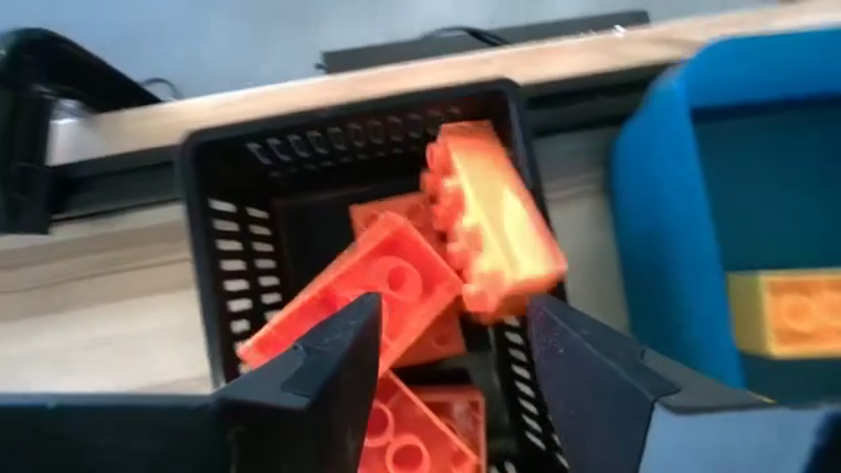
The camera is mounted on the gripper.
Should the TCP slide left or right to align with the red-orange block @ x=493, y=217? right
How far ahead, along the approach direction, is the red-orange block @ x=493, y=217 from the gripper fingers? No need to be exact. 3 centimeters
